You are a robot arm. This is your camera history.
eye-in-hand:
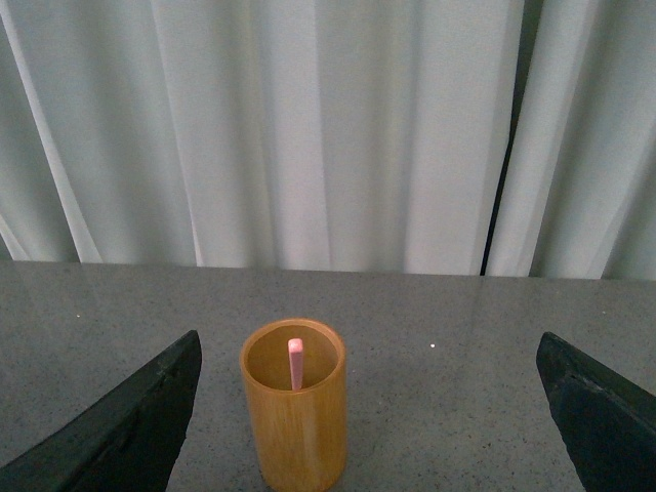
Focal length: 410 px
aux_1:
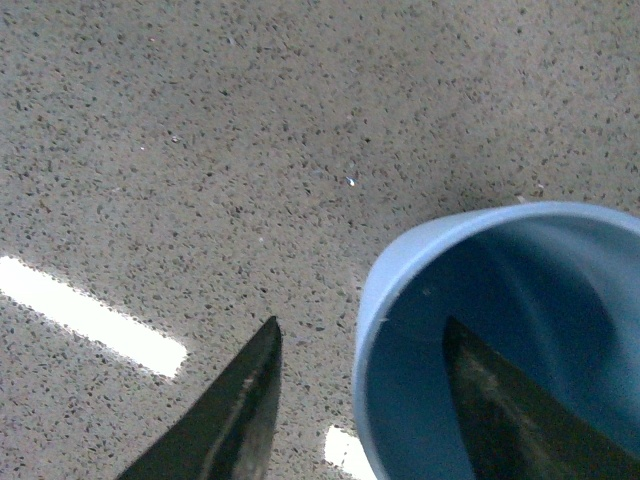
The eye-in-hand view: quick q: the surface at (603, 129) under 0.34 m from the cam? No.
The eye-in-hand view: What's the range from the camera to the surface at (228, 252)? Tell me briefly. Estimated at 0.651 m.
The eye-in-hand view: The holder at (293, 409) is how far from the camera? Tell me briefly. Roughly 0.281 m.
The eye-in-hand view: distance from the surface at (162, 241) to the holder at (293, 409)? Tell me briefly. Roughly 0.491 m.
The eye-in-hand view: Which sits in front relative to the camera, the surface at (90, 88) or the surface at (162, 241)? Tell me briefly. That's the surface at (90, 88).
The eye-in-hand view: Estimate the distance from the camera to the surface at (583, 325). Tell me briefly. It's roughly 0.522 m from the lens.
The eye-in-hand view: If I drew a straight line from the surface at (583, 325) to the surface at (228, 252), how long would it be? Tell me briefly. I get 0.515 m.
